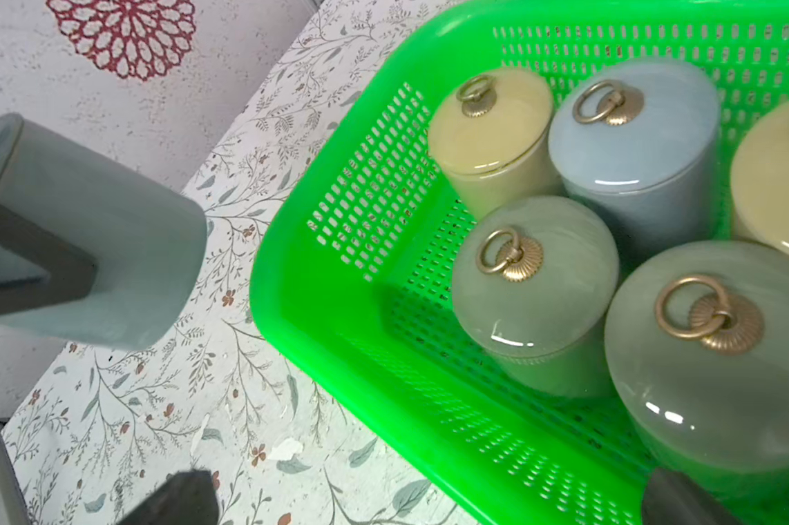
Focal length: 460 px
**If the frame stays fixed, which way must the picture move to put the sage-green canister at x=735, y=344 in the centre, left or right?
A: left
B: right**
A

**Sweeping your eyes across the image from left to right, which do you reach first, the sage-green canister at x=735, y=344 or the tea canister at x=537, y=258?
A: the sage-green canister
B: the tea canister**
B

